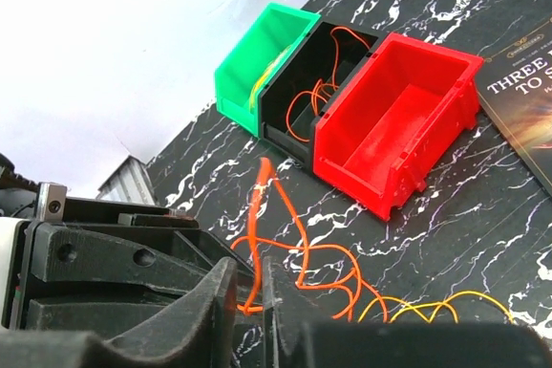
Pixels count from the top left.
Relative to where the hand is now, is the red bin at <398, 109> left or right?
1. right
2. left
=> 1
how far ahead along the gripper direction is the red bin at <398, 109>
1. 0.706 metres
2. 0.178 metres
3. 0.354 metres
=> 3
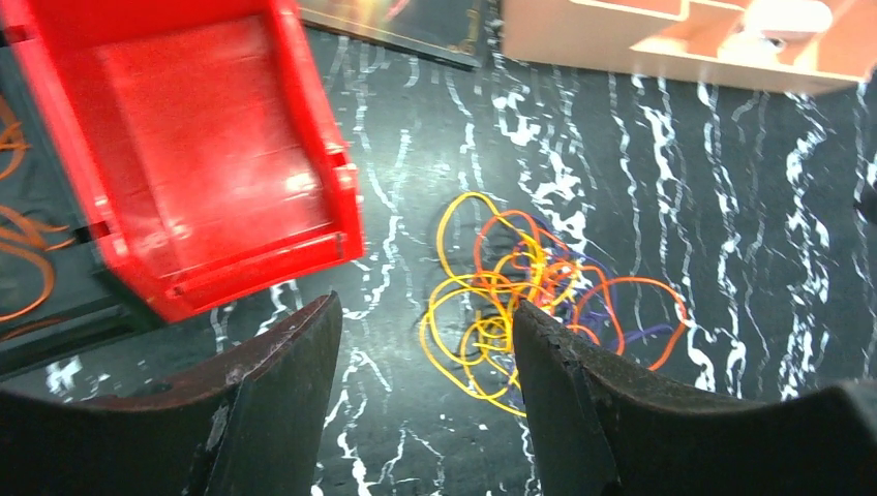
Relative to where the hand is now, is the red bin at <198, 144> left or right?
1. right
2. left
=> 2
how far ahead along the gripper direction is the red bin at <198, 144>
1. 0.748 metres
2. 0.150 metres
3. 0.438 metres
4. 0.256 metres
=> 2
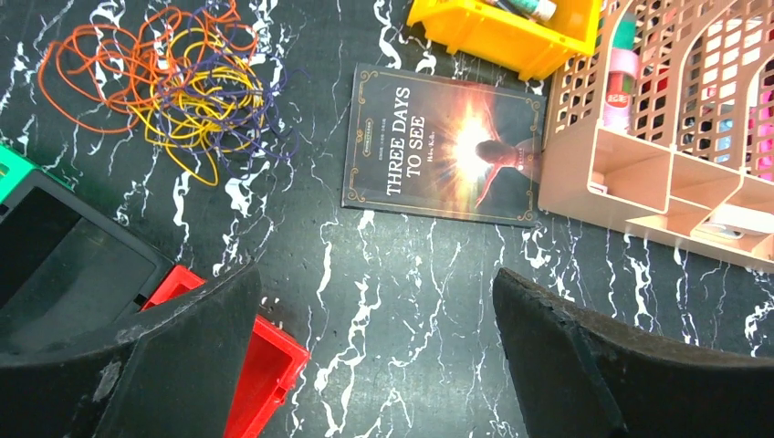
Relative to where the hand is now, is the dark book left or right?
1. left
2. right
=> 2
how far ahead along the gripper direction is the red bin at <261, 364>
1. 0.026 metres
2. 0.013 metres
3. 0.050 metres
=> 3
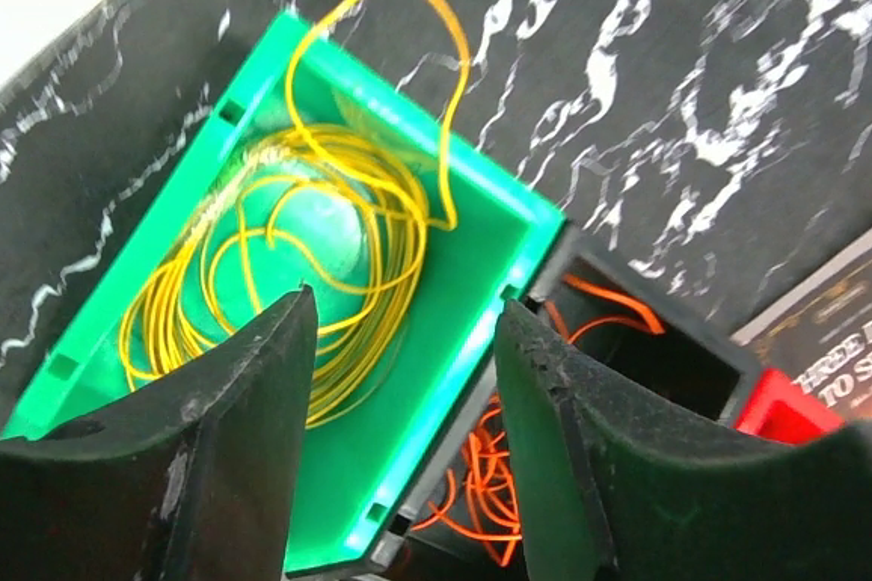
Relative to where the hand is now, is the green bin at <506, 257> left or right?
1. right
2. left
=> 1
how far ahead along the gripper direction is the black bin at <676, 367>
1. 0.108 metres
2. 0.354 metres
3. 0.060 metres
4. 0.196 metres
=> 3
